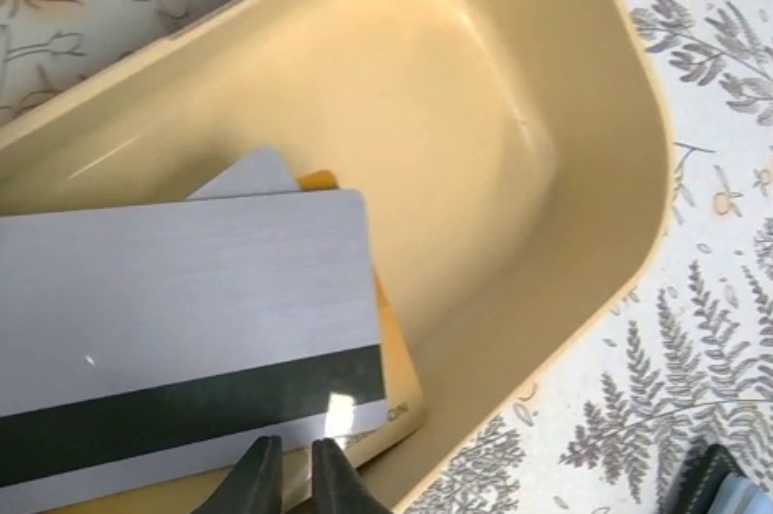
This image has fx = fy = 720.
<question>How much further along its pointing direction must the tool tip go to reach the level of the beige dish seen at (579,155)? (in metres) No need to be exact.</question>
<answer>Roughly 0.09 m.</answer>
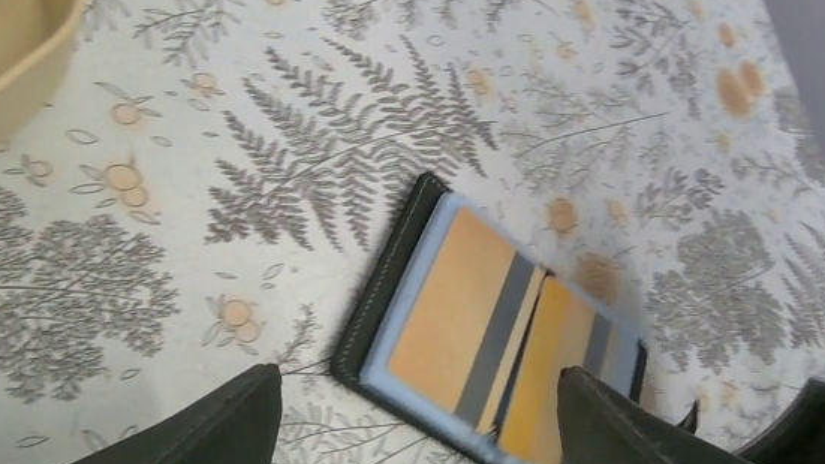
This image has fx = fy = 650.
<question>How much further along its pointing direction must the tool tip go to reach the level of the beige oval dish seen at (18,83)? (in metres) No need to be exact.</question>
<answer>Roughly 0.07 m.</answer>
